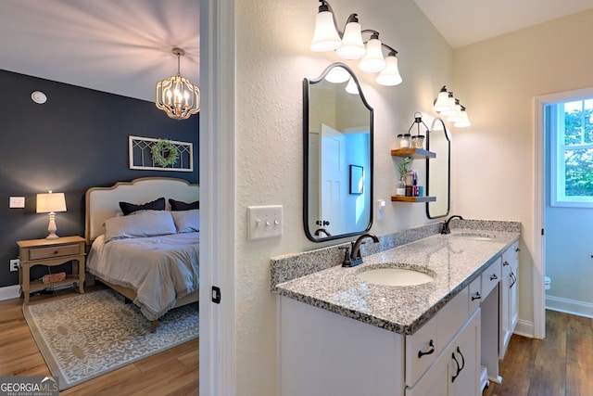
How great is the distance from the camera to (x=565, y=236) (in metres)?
2.93

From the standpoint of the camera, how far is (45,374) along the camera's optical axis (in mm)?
1916

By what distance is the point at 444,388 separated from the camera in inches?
40.4

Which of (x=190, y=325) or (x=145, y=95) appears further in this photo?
(x=145, y=95)

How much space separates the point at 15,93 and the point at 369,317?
4.41 metres

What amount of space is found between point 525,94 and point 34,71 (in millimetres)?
4901

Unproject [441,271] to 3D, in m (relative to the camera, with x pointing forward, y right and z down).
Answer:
(1.27, 0.62, 0.31)

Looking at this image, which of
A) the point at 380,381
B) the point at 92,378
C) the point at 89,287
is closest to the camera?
the point at 380,381

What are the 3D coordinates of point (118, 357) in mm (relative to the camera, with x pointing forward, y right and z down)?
(2094, -1260, 1126)

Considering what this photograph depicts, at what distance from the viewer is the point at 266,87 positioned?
1090 millimetres

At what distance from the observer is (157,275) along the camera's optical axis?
246 centimetres

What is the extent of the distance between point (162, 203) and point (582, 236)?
4.91m

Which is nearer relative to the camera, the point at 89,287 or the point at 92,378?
the point at 92,378

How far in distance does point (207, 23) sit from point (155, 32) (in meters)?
1.93

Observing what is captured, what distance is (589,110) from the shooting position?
2.88m

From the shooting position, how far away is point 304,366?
103 centimetres

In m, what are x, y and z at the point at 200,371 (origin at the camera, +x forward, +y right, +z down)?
(1.02, -0.33, 0.60)

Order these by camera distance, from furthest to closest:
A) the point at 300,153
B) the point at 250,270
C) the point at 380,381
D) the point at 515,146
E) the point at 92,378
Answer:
1. the point at 515,146
2. the point at 92,378
3. the point at 300,153
4. the point at 250,270
5. the point at 380,381

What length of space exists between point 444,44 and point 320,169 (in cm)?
219

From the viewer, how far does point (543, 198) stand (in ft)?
7.98

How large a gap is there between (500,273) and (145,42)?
3281 millimetres

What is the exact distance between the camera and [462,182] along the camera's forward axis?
2.82m
